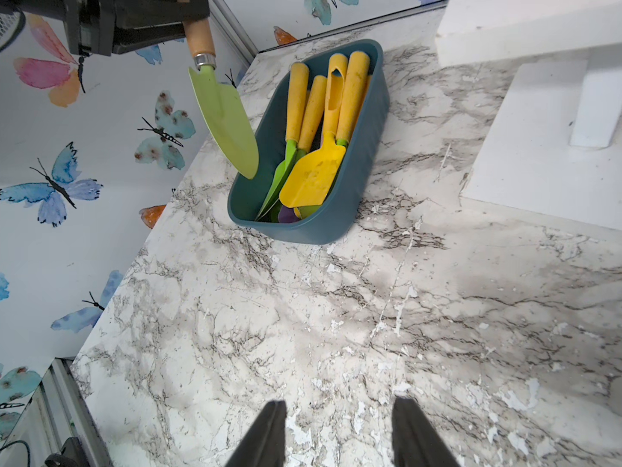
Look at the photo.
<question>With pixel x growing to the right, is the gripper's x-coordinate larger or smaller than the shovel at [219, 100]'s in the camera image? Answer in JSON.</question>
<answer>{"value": "larger"}</answer>
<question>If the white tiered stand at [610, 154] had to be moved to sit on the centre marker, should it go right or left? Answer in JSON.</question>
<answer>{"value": "left"}</answer>
